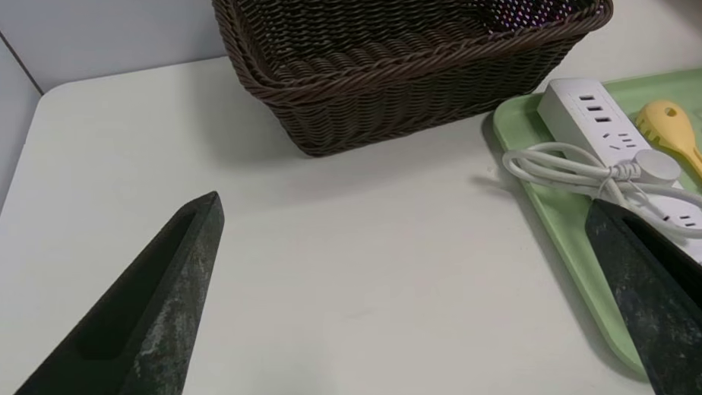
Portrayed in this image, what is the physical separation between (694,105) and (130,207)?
0.501 meters

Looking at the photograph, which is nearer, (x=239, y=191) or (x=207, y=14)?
(x=239, y=191)

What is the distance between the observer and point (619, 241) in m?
0.105

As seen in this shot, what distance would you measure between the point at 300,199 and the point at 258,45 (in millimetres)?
165

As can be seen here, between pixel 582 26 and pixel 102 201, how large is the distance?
0.406 metres

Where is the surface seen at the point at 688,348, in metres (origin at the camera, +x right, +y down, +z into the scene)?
(0.058, 0.026, 0.080)

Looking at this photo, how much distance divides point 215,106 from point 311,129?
0.150m

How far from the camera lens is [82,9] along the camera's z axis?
0.482 metres

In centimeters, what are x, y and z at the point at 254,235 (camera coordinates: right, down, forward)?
(-7.4, 3.0, 38.1)

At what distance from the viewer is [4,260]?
38.4 centimetres

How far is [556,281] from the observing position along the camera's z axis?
33.2 centimetres

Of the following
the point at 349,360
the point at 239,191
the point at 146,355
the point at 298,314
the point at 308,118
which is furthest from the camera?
the point at 239,191

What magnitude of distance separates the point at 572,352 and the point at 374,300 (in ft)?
0.429

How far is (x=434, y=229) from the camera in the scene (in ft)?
1.214

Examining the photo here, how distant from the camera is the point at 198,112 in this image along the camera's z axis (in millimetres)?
485

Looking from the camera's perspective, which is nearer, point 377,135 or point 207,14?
point 377,135

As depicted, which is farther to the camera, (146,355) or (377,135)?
(377,135)

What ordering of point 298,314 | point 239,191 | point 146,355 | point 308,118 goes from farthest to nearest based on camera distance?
point 239,191 → point 308,118 → point 298,314 → point 146,355

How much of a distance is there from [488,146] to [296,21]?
0.732 feet

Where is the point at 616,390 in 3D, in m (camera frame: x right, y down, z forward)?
(0.159, 0.116, 0.280)

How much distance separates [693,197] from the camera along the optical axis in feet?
0.968

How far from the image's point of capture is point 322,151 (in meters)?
0.421

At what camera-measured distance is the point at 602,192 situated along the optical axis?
0.333 metres
